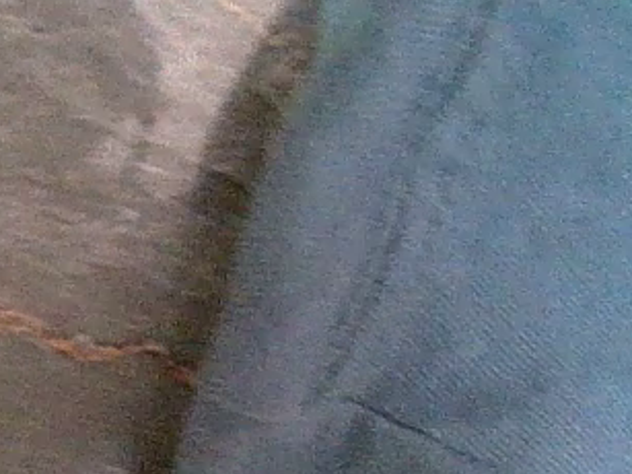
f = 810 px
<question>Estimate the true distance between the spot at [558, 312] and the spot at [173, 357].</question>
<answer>Roughly 1.7 inches.</answer>
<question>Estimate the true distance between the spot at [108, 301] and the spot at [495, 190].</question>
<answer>Roughly 1.6 inches.</answer>
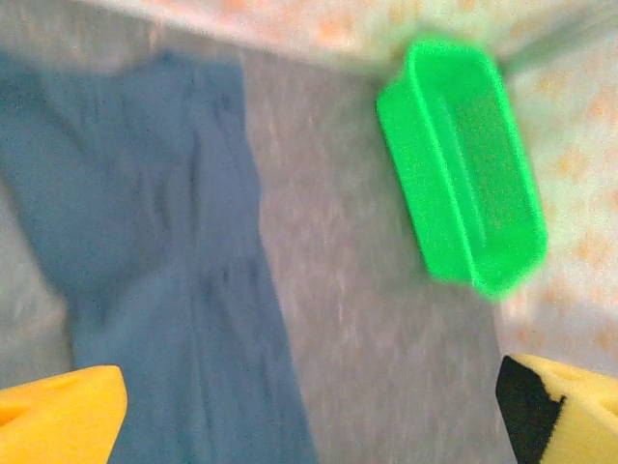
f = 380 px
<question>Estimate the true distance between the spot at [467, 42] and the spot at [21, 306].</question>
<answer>Roughly 26.3 inches.</answer>
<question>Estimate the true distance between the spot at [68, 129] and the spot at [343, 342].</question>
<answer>Roughly 14.4 inches.</answer>
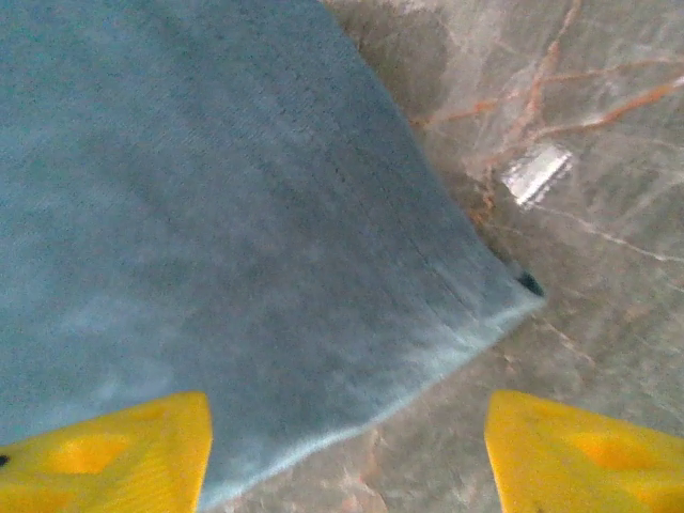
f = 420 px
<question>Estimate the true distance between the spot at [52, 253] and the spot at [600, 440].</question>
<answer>Roughly 4.9 inches.</answer>
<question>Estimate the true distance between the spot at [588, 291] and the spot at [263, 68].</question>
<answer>Roughly 3.5 inches.</answer>
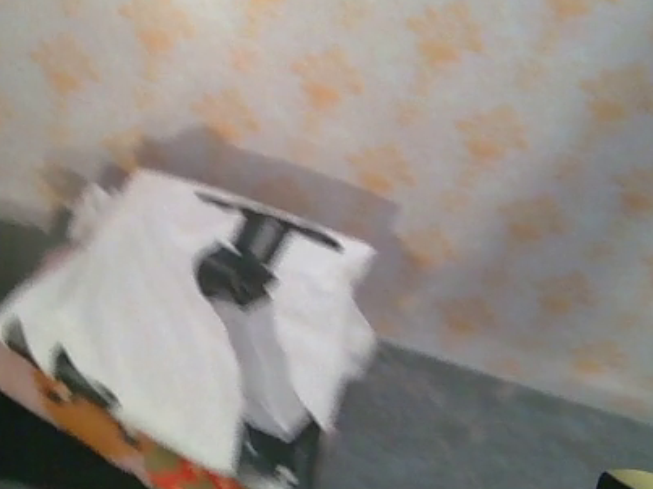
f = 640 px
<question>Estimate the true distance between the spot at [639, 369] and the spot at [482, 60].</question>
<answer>Roughly 15.0 inches.</answer>
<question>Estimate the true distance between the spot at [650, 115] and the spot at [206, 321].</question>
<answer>Roughly 14.8 inches.</answer>
